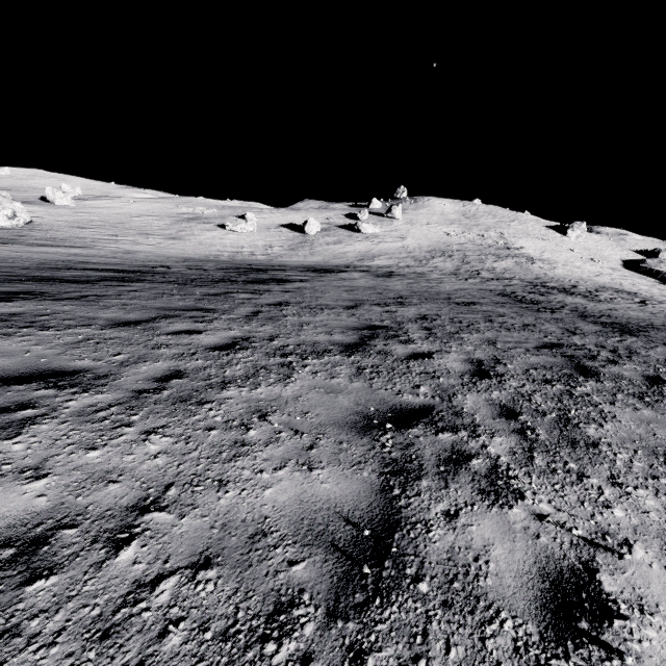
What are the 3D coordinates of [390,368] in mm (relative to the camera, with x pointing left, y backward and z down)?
(-883, -5094, 549)

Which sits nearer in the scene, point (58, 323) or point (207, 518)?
point (207, 518)

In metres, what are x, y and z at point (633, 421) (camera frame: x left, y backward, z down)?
(-3.70, -4.10, 1.10)

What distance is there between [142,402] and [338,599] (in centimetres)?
268

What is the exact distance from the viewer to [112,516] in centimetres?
211

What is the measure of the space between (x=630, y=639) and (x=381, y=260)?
3376cm

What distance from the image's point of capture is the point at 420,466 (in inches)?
113

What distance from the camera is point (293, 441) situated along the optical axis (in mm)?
3043

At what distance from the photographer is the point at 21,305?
658cm

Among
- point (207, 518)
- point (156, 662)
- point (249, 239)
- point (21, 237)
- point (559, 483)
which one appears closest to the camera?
point (156, 662)

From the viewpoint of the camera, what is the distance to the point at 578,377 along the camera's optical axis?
557cm

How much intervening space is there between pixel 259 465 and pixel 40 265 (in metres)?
15.3

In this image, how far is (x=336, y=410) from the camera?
3.65 meters

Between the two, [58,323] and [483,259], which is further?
[483,259]

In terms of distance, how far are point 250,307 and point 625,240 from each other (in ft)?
297

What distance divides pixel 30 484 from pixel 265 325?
192 inches

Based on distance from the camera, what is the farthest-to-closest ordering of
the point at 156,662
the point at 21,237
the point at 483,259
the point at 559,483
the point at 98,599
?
the point at 483,259, the point at 21,237, the point at 559,483, the point at 98,599, the point at 156,662

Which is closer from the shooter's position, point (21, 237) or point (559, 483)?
point (559, 483)

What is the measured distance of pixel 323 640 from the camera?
1.59 metres

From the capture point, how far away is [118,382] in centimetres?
377

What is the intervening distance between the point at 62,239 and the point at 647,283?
62.6 metres

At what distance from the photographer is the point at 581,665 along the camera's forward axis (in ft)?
5.23

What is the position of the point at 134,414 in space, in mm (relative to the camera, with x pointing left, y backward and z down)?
(1895, -3184, 781)
